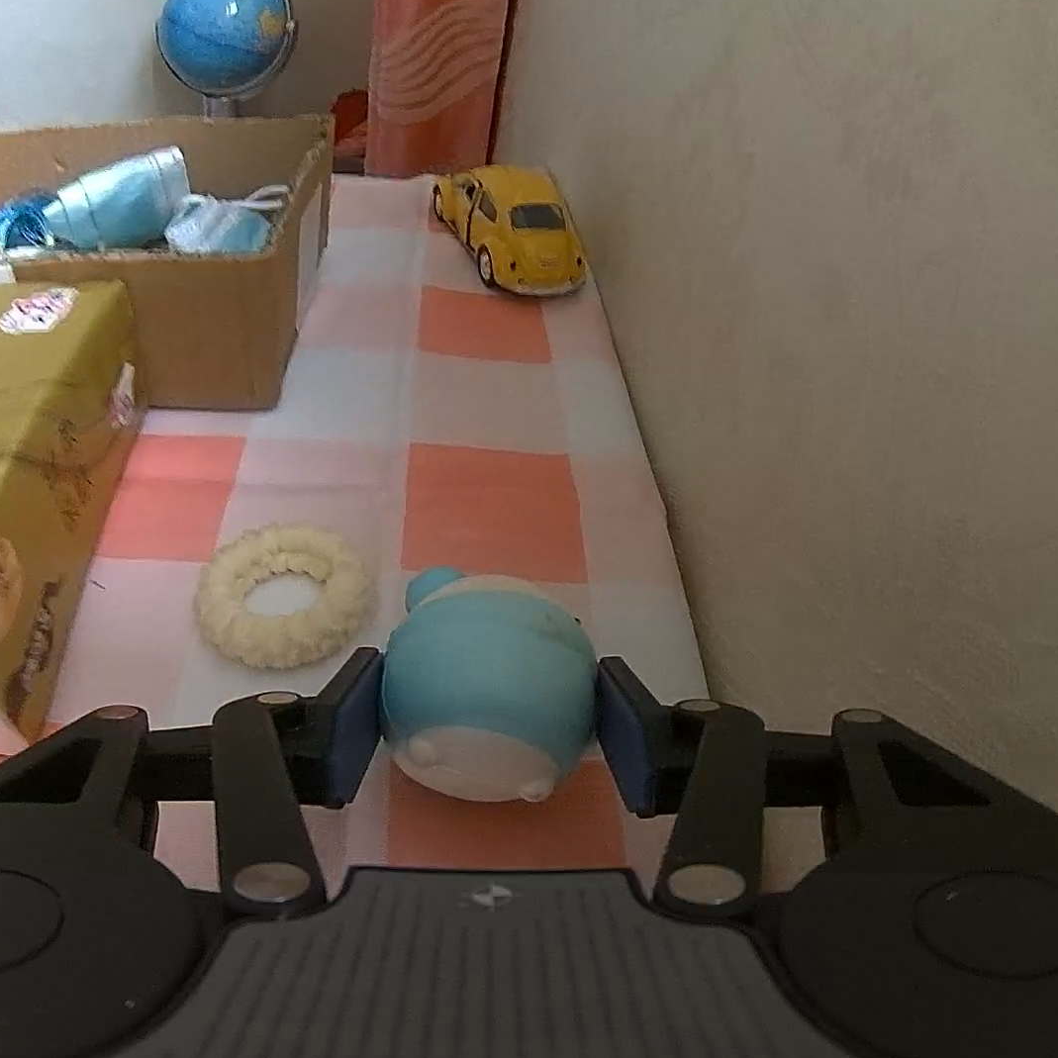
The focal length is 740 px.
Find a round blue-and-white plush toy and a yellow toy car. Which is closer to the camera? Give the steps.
Round blue-and-white plush toy: at (488, 680), depth ~ 12.1 cm
Yellow toy car: at (517, 230), depth ~ 32.1 cm
Comparison: 12.1 < 32.1
Closer: round blue-and-white plush toy
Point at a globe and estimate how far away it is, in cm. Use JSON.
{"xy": [224, 22], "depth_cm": 80.0}
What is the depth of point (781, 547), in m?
0.17
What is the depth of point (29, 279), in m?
0.20
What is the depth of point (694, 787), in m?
0.07
